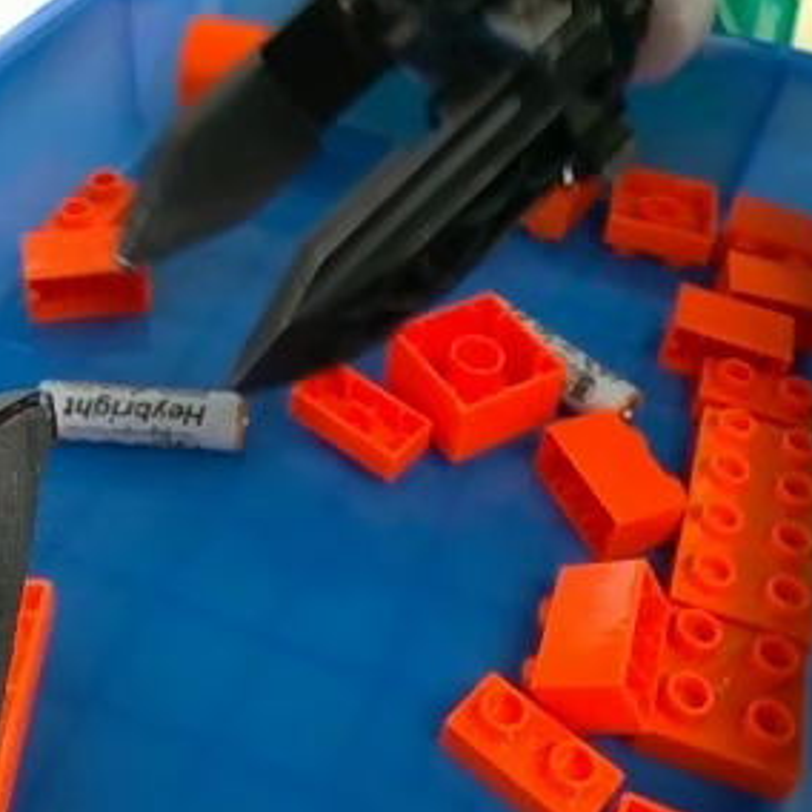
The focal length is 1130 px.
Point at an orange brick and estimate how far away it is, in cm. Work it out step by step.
Location: (538, 764)
Opposite edges: (500, 795), (561, 723)
Apparent size = sqrt((561 - 500)^2 + (795 - 723)^2) = 94 px
True size: about 1.7 cm
Depth = focal length * true size / apparent size = 1130 * 1.7 / 94 = 20.4 cm
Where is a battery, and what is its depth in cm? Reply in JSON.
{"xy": [98, 413], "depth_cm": 25.2}
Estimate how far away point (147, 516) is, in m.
0.244
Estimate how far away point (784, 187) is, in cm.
32.2
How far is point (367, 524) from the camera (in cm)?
24.6
